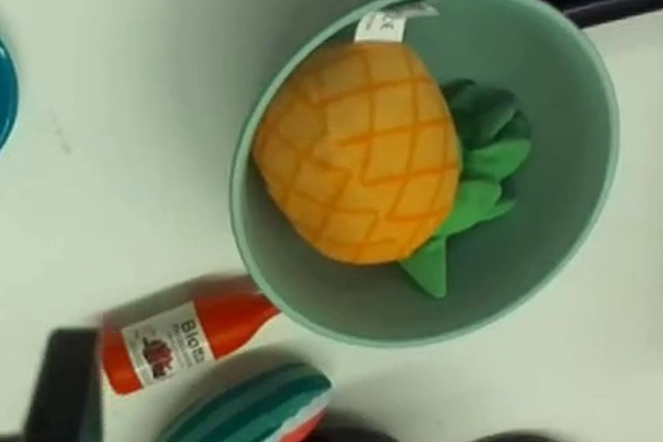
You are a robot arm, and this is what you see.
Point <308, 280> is 0.068 m above the table.
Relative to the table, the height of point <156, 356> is 0.033 m.
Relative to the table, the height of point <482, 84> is 0.024 m.
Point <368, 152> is 0.093 m above the table.
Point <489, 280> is 0.073 m above the table.
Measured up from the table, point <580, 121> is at 0.073 m.
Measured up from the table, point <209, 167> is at 0.000 m.
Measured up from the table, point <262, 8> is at 0.000 m.
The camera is 0.485 m above the table.
